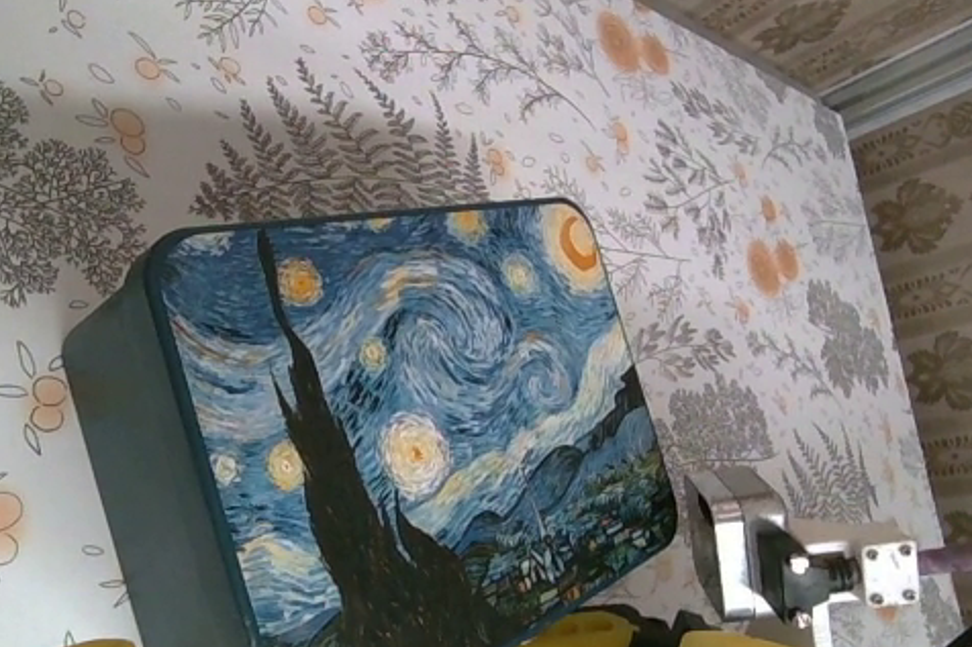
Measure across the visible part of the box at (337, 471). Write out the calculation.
Actual size ≈ 18.2 cm
Edge pixels: (112, 536), (640, 385)
Size in the image = √((640 − 112)² + (536 − 385)²) = 549 px
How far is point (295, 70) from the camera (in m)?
0.317
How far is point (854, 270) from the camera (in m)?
0.640
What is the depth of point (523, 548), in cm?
23.2
